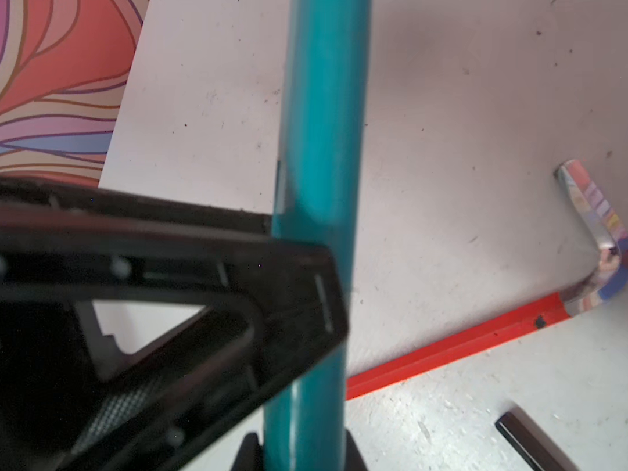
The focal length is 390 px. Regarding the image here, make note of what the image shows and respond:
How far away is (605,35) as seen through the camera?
6.38 inches

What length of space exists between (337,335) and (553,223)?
142 millimetres

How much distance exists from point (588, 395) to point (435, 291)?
0.068m

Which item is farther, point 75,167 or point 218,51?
point 75,167

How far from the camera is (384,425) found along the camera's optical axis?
0.208m

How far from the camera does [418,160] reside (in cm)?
20.9

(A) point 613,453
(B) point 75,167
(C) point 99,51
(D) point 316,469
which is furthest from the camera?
(B) point 75,167

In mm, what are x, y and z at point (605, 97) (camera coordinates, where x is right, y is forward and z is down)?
(114, 161, -51)

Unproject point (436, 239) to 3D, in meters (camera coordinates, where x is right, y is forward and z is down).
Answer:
(0.060, 0.199, 0.002)

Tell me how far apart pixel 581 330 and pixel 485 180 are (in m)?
0.069

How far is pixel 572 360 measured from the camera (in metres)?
0.160

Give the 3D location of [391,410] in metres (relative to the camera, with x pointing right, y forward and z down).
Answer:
(0.039, 0.206, 0.085)

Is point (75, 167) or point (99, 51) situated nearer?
point (99, 51)

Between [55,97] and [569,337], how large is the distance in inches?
22.30

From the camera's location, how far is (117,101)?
51.7cm

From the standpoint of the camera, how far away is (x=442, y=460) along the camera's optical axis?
0.617 ft

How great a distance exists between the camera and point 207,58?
350mm

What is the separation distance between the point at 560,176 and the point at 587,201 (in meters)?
0.014

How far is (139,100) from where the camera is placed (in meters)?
0.434

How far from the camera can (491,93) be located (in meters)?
0.188

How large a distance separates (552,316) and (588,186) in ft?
0.166

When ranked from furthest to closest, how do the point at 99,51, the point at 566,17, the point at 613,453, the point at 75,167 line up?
1. the point at 75,167
2. the point at 99,51
3. the point at 566,17
4. the point at 613,453

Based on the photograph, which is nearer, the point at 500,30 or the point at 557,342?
the point at 557,342
